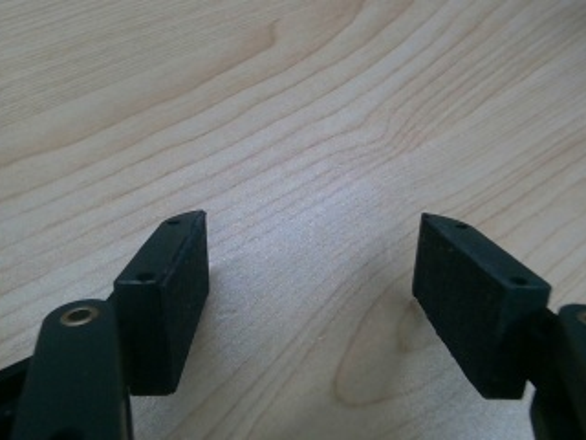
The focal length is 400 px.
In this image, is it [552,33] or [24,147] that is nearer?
[24,147]

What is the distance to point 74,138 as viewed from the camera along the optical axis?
128 millimetres

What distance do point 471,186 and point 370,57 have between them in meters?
0.068

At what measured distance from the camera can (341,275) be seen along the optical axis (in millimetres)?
112

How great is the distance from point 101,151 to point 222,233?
0.050 metres

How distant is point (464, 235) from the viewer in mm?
83

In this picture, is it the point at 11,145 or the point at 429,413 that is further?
the point at 11,145

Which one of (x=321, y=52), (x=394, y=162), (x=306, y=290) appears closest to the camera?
(x=306, y=290)

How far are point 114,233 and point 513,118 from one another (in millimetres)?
146

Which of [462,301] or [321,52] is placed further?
[321,52]

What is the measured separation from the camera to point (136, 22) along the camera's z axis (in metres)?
0.161

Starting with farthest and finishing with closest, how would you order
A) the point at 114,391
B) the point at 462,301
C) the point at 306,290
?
the point at 306,290
the point at 462,301
the point at 114,391

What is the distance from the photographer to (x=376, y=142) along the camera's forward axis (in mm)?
139

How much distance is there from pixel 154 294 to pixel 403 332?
0.068 m

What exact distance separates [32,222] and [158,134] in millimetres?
47

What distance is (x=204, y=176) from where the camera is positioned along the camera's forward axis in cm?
12.5

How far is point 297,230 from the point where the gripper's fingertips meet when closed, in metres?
0.007

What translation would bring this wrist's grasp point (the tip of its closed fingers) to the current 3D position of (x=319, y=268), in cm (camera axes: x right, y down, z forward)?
(0.3, 0.6, -0.1)

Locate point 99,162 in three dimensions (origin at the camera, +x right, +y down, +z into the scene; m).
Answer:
(-0.062, -0.018, 0.124)

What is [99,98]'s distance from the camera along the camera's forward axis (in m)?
0.138

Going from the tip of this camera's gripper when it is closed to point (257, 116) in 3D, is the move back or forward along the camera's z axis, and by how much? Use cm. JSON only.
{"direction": "forward", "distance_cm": 2.6}

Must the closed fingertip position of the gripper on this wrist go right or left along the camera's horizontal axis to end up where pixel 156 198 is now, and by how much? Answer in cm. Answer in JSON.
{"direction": "left", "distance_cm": 4.6}

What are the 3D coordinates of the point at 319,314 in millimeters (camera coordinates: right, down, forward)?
(7, 25, 106)

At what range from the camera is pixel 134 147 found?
12.8 centimetres

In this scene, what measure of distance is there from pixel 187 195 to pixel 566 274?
115 mm

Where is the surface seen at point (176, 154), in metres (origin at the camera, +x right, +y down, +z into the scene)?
(-0.038, -0.021, 0.128)

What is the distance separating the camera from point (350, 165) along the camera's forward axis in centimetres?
13.3
